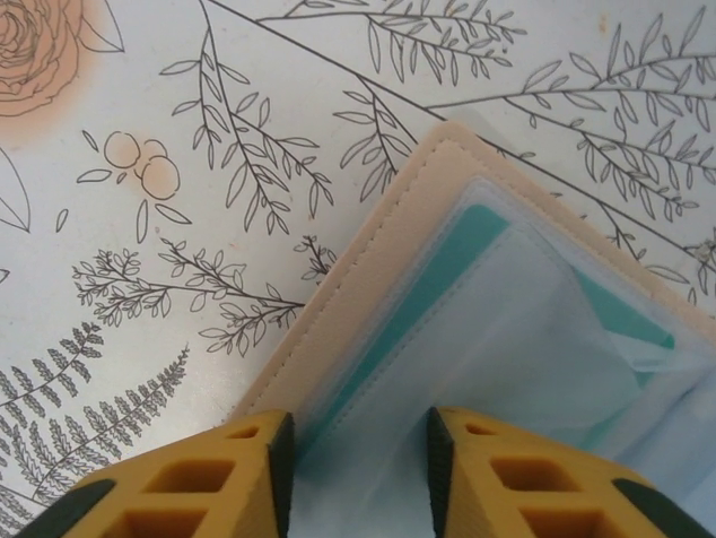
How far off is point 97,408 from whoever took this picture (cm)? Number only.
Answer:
10.7
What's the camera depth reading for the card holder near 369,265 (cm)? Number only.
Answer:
9.7
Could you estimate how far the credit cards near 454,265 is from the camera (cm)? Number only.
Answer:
9.4
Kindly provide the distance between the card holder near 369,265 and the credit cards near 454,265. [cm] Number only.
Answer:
1.8
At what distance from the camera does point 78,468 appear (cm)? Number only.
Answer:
10.9
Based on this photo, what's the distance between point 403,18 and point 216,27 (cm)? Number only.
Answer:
4.0
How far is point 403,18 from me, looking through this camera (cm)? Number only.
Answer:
9.2
